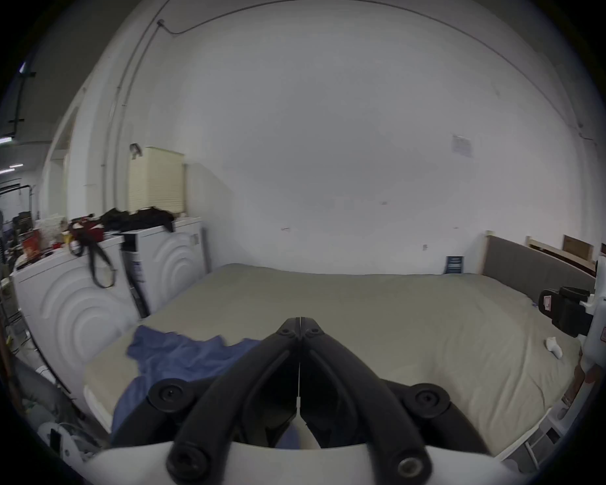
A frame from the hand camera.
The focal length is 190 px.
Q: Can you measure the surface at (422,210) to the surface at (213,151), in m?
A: 1.571 m.
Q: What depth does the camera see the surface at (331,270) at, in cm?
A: 124.6 cm.
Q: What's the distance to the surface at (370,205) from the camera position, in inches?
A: 43.8 in.
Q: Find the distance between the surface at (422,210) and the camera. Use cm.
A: 105.1 cm.
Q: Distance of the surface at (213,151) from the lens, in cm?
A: 122.7 cm.
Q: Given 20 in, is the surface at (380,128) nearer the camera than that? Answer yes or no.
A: No.
